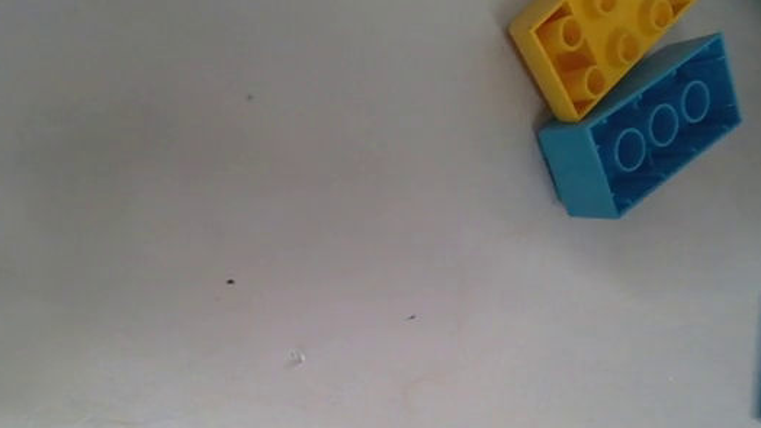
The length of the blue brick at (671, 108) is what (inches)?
around 2.6in
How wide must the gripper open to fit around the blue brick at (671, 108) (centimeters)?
around 3.4cm
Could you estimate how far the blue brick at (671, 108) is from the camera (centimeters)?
around 17.6cm
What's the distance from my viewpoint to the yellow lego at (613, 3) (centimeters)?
around 16.2cm
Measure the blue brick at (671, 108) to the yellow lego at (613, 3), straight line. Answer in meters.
around 0.038m
